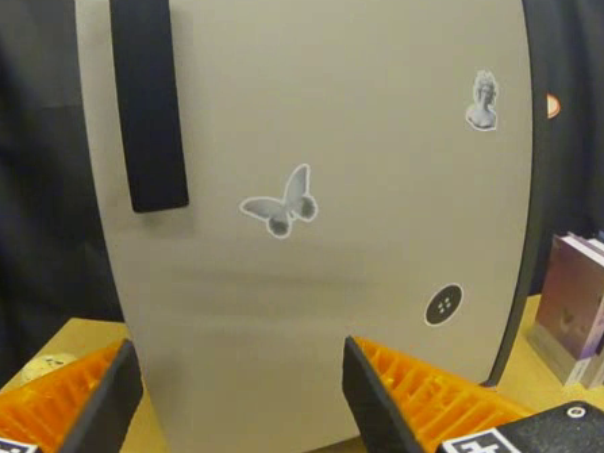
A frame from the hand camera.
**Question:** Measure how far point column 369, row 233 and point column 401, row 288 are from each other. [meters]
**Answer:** 0.063 meters

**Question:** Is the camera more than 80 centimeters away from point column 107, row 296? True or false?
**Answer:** true

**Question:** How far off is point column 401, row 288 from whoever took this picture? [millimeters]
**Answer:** 313 millimeters

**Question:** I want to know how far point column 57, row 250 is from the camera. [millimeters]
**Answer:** 926 millimeters

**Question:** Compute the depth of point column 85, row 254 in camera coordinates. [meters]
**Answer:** 0.943 meters

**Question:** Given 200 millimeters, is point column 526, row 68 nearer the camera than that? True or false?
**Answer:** false

